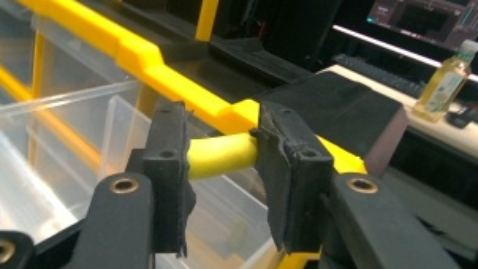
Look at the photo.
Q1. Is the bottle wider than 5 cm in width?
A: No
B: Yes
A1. B

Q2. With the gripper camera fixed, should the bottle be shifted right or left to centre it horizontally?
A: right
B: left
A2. B

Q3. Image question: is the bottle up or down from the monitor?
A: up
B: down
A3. B

